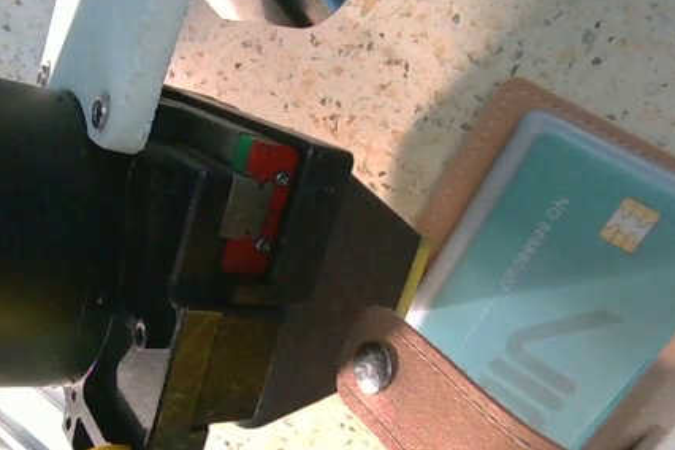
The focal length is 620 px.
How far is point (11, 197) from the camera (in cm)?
9.2
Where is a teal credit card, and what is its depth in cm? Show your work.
Pixel: (583, 251)
Opposite edges: (470, 209), (672, 337)
Size in the image = √((672 - 470)² + (337 - 209)²) = 239 px
Physical size ≈ 5.7 cm
Distance = focal length · physical size / size in the image = 620 · 5.7 / 239 = 14.8 cm
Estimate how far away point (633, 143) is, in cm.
15.2
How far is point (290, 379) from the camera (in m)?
0.131
